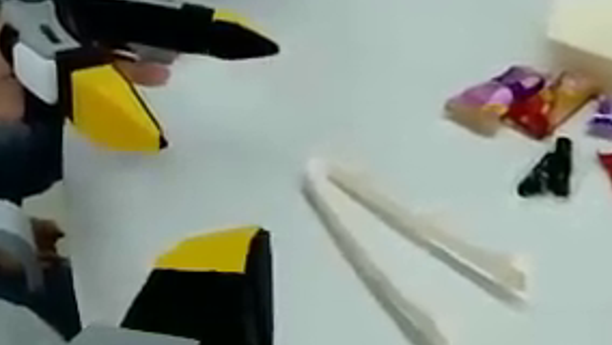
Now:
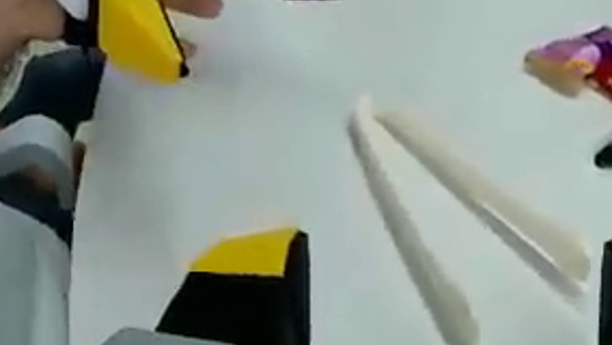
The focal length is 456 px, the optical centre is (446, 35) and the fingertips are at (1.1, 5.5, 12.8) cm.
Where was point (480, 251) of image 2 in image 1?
[434, 279]
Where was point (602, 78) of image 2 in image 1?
[516, 116]
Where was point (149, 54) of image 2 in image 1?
[130, 133]
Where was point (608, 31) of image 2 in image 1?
[518, 71]
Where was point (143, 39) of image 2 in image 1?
[121, 119]
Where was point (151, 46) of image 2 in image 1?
[130, 124]
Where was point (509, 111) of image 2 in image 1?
[436, 154]
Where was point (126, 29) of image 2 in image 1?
[102, 111]
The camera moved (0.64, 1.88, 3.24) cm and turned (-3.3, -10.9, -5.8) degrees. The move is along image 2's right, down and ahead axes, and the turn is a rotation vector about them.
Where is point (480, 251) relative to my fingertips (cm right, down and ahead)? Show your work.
Same point in image 1: (434, 279)
Lens distortion: too large to triangulate
Depth ≈ 15.3 cm
Right of the camera ≈ 1.2 cm
Down from the camera ≈ 7.9 cm
From the fingertips = (right, down, depth) − fingertips = (1.2, 7.9, 15.3) − (1.1, 5.5, 12.8) = (0.1, 2.4, 2.5) cm
Would closing now pinch that exact spot? no
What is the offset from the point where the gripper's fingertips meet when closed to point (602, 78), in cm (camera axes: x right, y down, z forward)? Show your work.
Same point in image 1: (516, 116)
Lens distortion: small
Corrected for the turn = (516, 116) rotated by (3.3, 10.9, 5.8) degrees = (600, 104)
Parallax in y = 104 − 78 = 26 px
Pixels from centre = 104 − 35 = 69 px
Depth = (focal length × move down − pixels from centre × move ahead) / parallax = (456 × 1.88 − 69 × 3.24) / 26 = (857.28 − 223.56) / 26 = 633.72 / 26 = 24.4 cm
Right of the camera ≈ 8.7 cm
Down from the camera ≈ 2.4 cm
From the fingertips = (right, down, depth) − fingertips = (8.7, 2.4, 24.4) − (1.1, 5.5, 12.8) = (7.6, -3.1, 11.6) cm
Would closing now pinch that exact spot? no
